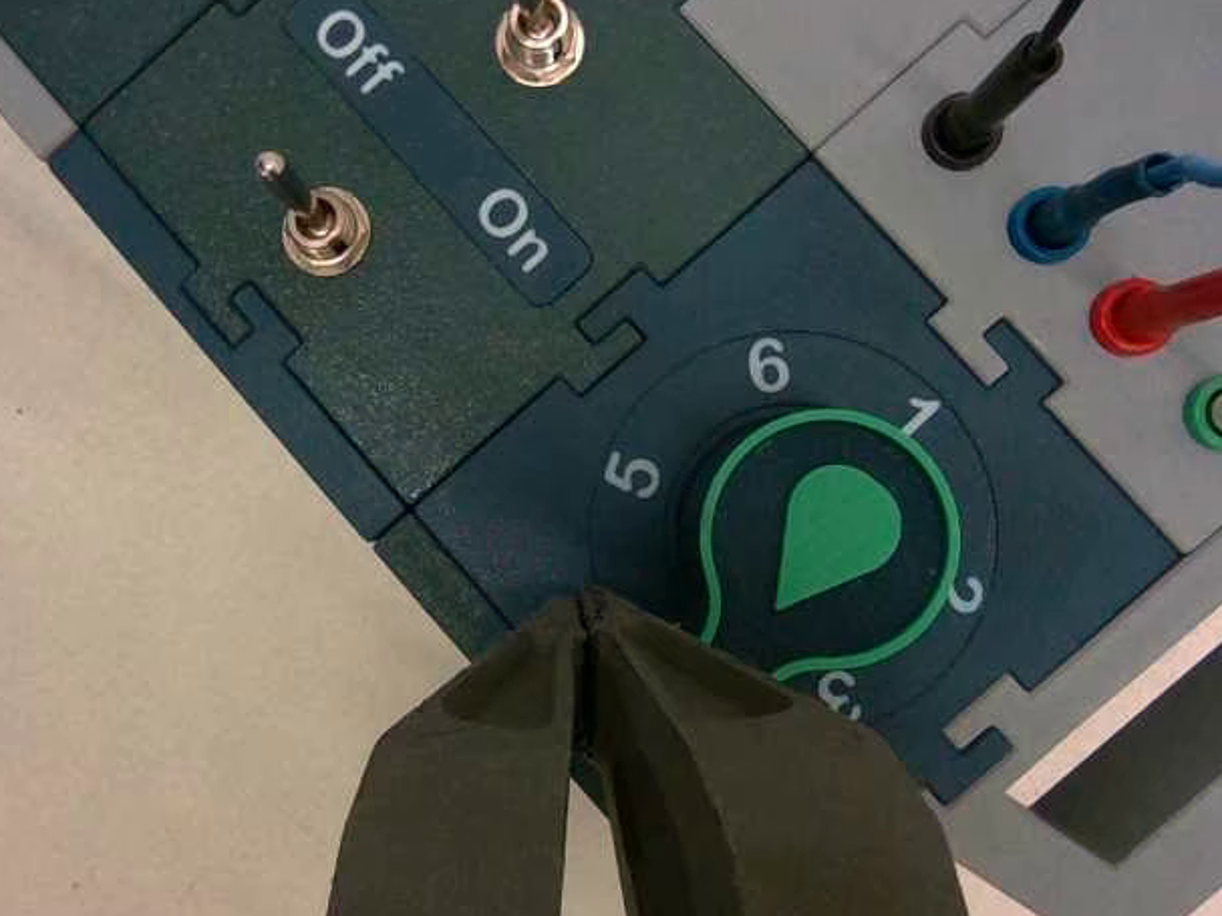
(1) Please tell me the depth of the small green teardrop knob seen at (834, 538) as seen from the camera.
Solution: 134 mm
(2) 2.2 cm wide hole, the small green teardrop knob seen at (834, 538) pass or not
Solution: no
